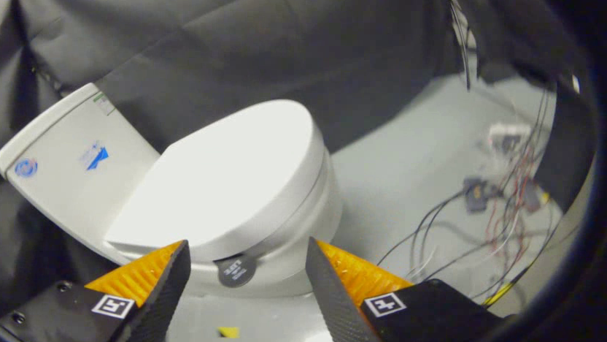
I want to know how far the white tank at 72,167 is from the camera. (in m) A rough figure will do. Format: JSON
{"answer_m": 0.32}

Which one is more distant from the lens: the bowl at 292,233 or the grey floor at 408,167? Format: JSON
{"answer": "grey floor"}

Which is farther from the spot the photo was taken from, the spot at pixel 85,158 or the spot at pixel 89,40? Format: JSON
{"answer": "spot at pixel 89,40"}

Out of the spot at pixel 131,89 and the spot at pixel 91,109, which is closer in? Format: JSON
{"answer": "spot at pixel 91,109"}

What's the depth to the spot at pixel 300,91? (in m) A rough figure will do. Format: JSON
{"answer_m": 0.75}

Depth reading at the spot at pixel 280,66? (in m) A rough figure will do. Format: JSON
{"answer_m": 0.68}

